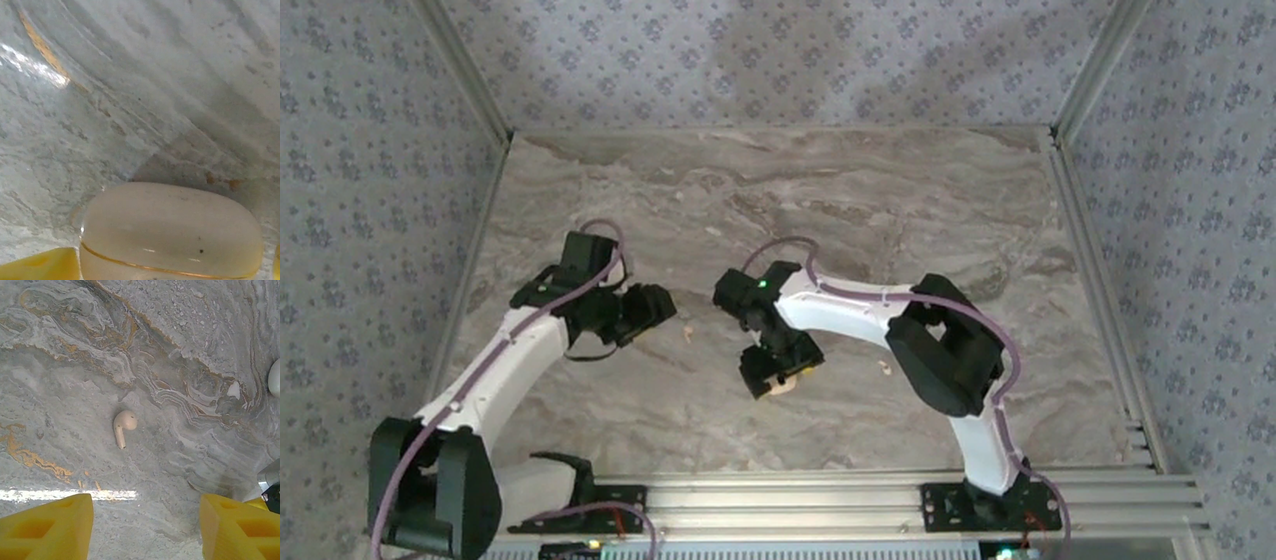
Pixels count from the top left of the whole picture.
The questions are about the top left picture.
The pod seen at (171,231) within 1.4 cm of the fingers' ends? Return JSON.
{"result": false}
